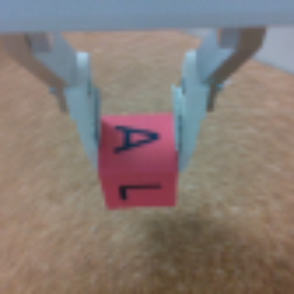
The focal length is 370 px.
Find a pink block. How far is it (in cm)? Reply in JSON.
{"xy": [141, 162], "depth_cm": 17.2}
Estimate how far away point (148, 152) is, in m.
0.174
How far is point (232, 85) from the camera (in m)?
0.307
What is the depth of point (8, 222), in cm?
25.4
